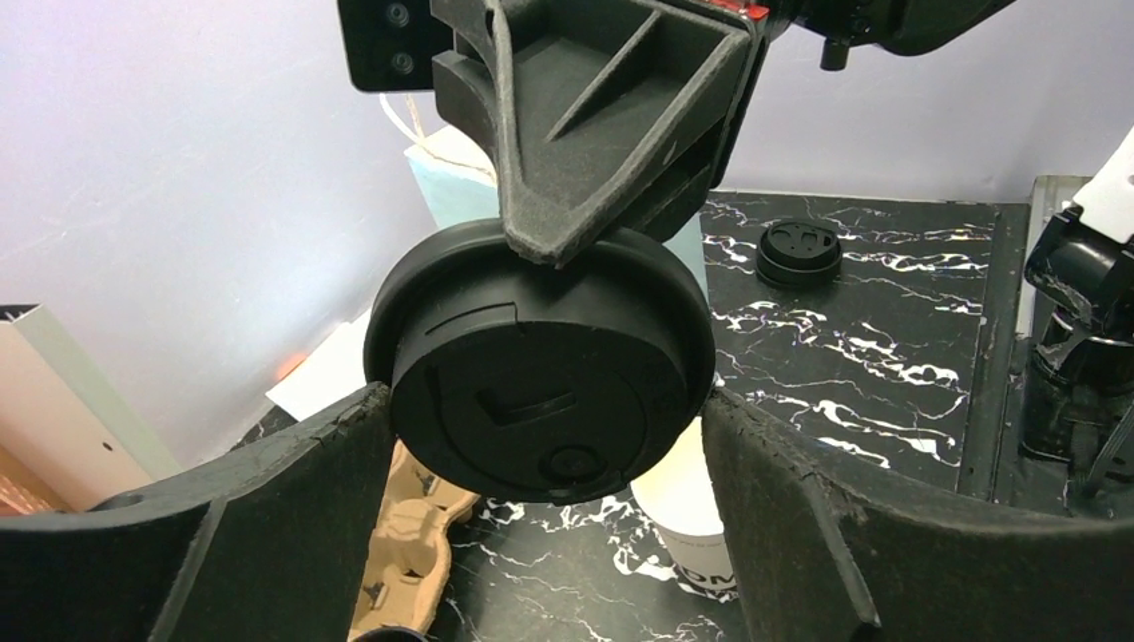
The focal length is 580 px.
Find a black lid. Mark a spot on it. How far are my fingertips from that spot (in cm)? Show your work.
Where the fingertips would meet: pixel (547, 395), depth ≈ 14.9 cm
Black lid: pixel (797, 250), depth ≈ 61.0 cm
Forward = object depth − fingertip depth = 61.0 − 14.9 = 46.1 cm
Right of the fingertips ≈ 25.8 cm
Down from the fingertips ≈ -9.8 cm
Distance = √(forward² + right² + down²) = √(46.1² + 25.8² + (-9.8)²) = 53.7 cm
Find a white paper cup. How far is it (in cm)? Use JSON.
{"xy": [671, 491], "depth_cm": 36.6}
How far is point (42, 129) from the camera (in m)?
0.518
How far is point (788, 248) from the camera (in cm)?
61.5
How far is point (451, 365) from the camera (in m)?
0.120
